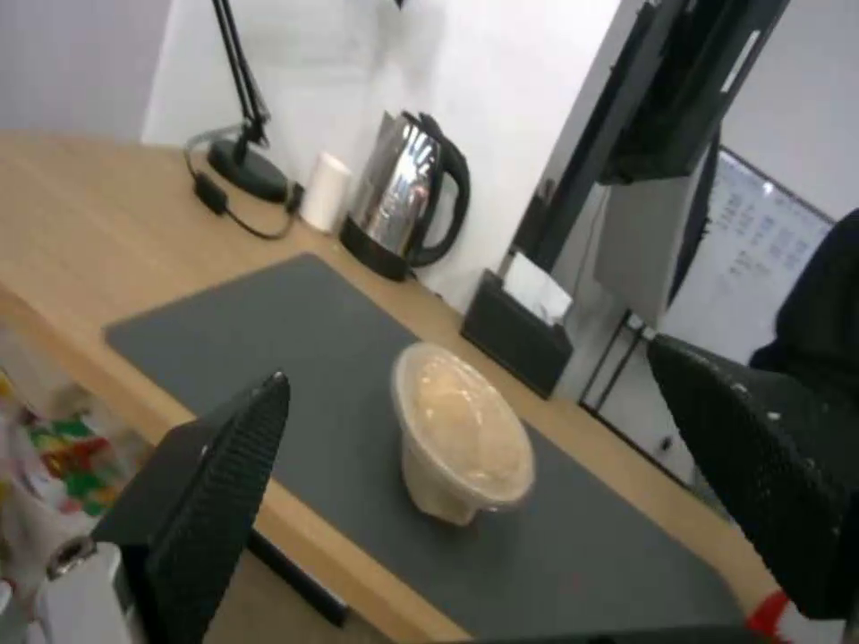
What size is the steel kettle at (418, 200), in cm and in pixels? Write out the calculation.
Actual span ≈ 20.0 cm
Edge pixels: (362, 178), (464, 218)
Span in the image = sqrt((464 - 362)^2 + (218 - 178)^2) = 110 px
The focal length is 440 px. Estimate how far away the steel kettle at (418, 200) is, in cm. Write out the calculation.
Distance from the camera = focal length * actual span / span in the image = 440 * 20.0 / 110 = 80.0 cm
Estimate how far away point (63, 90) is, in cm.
85.1
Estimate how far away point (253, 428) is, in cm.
9.9
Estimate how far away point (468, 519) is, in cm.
39.2
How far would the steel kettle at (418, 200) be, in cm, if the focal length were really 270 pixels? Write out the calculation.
Distance from the camera = focal length * actual span / span in the image = 270 * 20.0 / 110 = 49.1 cm
